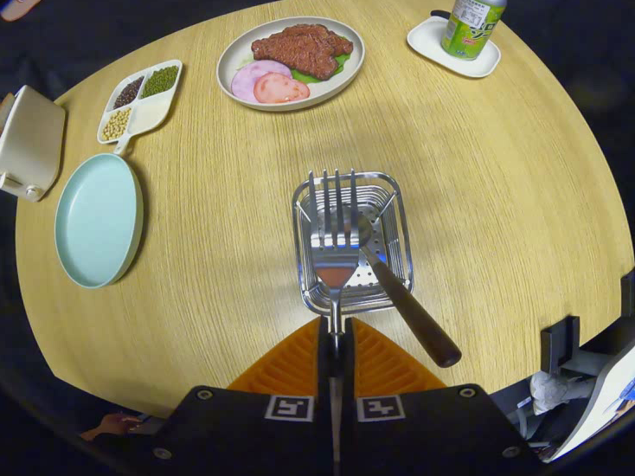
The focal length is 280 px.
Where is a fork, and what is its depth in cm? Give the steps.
Pixel: (336, 240)
Endpoints: (313, 263), (358, 260)
Span in pixels = √((358 − 313)² + (263 − 260)²) = 45 px
Real span ≈ 2.3 cm
Depth = focal length × real span / span in pixels = 280 × 2.3 / 45 = 14.3 cm
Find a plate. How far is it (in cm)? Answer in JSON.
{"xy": [236, 55], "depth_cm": 35.7}
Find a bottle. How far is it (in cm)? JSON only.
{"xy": [478, 28], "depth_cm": 26.2}
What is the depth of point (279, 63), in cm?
33.6
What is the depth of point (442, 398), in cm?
6.1
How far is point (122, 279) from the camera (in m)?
0.293
